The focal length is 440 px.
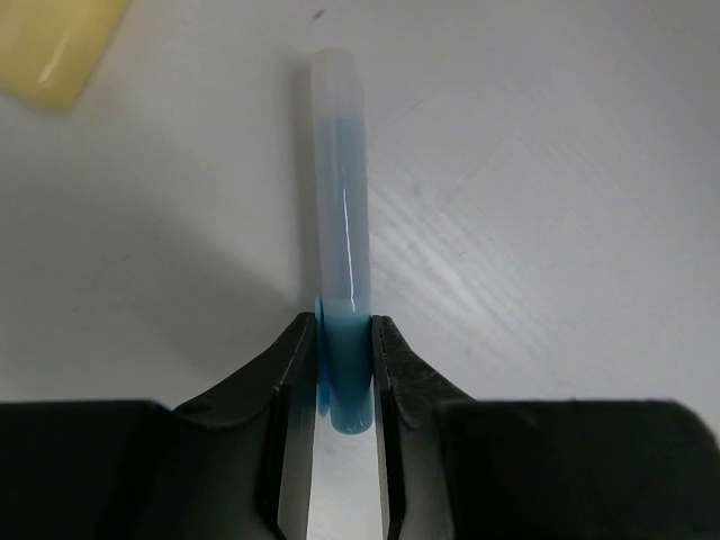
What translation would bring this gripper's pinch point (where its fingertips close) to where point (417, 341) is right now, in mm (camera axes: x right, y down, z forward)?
(26, 8, 14)

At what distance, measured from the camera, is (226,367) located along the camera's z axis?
14.8 cm

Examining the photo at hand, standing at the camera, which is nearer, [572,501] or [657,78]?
[572,501]

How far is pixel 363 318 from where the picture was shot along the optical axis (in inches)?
5.51

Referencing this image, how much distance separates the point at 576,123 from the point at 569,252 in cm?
4.9

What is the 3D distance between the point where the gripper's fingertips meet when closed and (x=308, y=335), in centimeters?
3.0

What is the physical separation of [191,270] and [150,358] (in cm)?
3.2

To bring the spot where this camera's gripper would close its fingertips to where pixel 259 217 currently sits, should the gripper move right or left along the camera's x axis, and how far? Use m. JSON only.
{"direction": "left", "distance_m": 0.028}

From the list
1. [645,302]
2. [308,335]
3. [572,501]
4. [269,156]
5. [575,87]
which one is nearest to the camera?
[572,501]

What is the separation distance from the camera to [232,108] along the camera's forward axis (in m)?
0.138

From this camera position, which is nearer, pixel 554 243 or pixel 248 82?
pixel 248 82

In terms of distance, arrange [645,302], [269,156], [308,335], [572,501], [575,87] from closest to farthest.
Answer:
[572,501] < [308,335] < [269,156] < [575,87] < [645,302]

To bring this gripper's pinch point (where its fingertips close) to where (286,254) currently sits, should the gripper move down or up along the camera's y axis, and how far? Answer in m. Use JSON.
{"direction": "up", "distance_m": 0.023}

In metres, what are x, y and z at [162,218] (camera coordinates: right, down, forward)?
(-0.063, -0.018, 0.137)

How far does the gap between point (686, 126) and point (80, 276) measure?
23.2cm

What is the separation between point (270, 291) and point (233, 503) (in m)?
0.107

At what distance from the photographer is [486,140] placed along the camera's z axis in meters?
0.159

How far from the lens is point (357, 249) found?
14.2cm

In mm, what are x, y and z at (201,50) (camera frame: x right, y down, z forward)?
(-50, -69, 134)

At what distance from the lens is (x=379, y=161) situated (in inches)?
5.95

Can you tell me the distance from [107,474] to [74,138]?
0.131 meters

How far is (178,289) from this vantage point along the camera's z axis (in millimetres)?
142

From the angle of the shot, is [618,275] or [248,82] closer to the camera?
[248,82]

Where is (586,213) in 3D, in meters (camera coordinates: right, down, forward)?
(0.088, -0.025, 0.173)

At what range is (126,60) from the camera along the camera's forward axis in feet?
0.425

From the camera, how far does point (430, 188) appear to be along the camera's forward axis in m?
0.157

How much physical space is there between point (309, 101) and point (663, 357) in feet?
0.597
